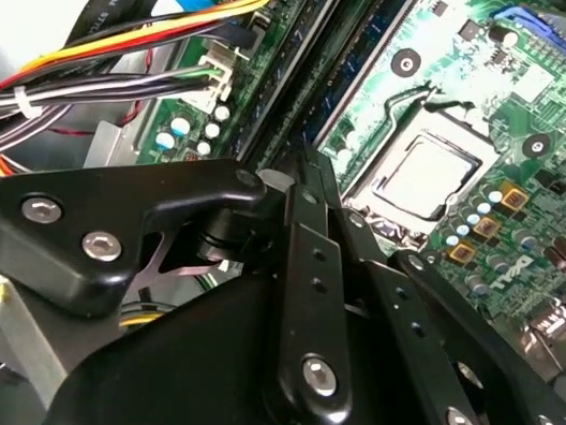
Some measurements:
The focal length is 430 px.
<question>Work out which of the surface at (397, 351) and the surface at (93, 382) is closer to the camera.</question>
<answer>The surface at (93, 382), it seems.</answer>
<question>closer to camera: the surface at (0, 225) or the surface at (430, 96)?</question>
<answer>The nearer one is the surface at (0, 225).</answer>
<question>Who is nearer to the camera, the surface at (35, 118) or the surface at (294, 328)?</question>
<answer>It's the surface at (294, 328).</answer>
